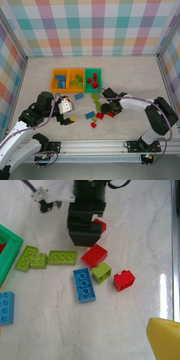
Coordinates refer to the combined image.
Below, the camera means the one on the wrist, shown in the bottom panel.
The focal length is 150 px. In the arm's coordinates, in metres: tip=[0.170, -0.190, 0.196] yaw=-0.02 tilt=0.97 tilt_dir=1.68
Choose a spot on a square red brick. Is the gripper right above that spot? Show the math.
Square red brick: pixel (94, 255)
Going straight down, the gripper lands at: (93, 342)
Error right in the image ≈ 0.016 m
Error up in the image ≈ 0.159 m
Image right, in the arm's axes = (cos(yaw), sin(yaw)) = (cos(-0.02), sin(-0.02)) = (1.000, -0.020)
Image up, in the arm's axes = (-sin(yaw), cos(yaw)) = (0.020, 1.000)
Move = error right · image right + error up · image up = 0.016 · (1.000, -0.020) + 0.159 · (0.020, 1.000) = (0.019, 0.159) m
Target = tip + move = (0.170, -0.190) + (0.019, 0.159) = (0.189, -0.031) m
Length of the move = √(0.019² + 0.159²) = 0.160 m
Lined up (within 0.02 m)? 0.160 ≥ 0.02, so no
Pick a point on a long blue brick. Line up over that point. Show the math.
Long blue brick: pixel (84, 285)
Going straight down, the gripper lands at: (93, 342)
Error right in the image ≈ -0.009 m
Error up in the image ≈ 0.097 m
Image right, in the arm's axes = (cos(yaw), sin(yaw)) = (cos(-0.02), sin(-0.02)) = (1.000, -0.020)
Image up, in the arm's axes = (-sin(yaw), cos(yaw)) = (0.020, 1.000)
Move = error right · image right + error up · image up = -0.009 · (1.000, -0.020) + 0.097 · (0.020, 1.000) = (-0.007, 0.097) m
Target = tip + move = (0.170, -0.190) + (-0.007, 0.097) = (0.163, -0.093) m
Length of the move = √((-0.007)² + 0.097²) = 0.097 m
Already lined up (within 0.02 m)? 0.097 ≥ 0.02, so no
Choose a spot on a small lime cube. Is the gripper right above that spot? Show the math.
Small lime cube: pixel (101, 272)
Going straight down, the gripper lands at: (93, 342)
Error right in the image ≈ 0.026 m
Error up in the image ≈ 0.113 m
Image right, in the arm's axes = (cos(yaw), sin(yaw)) = (cos(-0.02), sin(-0.02)) = (1.000, -0.020)
Image up, in the arm's axes = (-sin(yaw), cos(yaw)) = (0.020, 1.000)
Move = error right · image right + error up · image up = 0.026 · (1.000, -0.020) + 0.113 · (0.020, 1.000) = (0.028, 0.112) m
Target = tip + move = (0.170, -0.190) + (0.028, 0.112) = (0.198, -0.078) m
Length of the move = √(0.028² + 0.112²) = 0.115 m
Lined up (within 0.02 m)? 0.115 ≥ 0.02, so no
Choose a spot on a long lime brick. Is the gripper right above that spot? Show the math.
Long lime brick: pixel (62, 257)
Going straight down, the gripper lands at: (93, 342)
Error right in the image ≈ -0.055 m
Error up in the image ≈ 0.173 m
Image right, in the arm's axes = (cos(yaw), sin(yaw)) = (cos(-0.02), sin(-0.02)) = (1.000, -0.020)
Image up, in the arm's axes = (-sin(yaw), cos(yaw)) = (0.020, 1.000)
Move = error right · image right + error up · image up = -0.055 · (1.000, -0.020) + 0.173 · (0.020, 1.000) = (-0.052, 0.174) m
Target = tip + move = (0.170, -0.190) + (-0.052, 0.174) = (0.118, -0.016) m
Length of the move = √((-0.052)² + 0.174²) = 0.182 m
Lined up (within 0.02 m)? 0.182 ≥ 0.02, so no
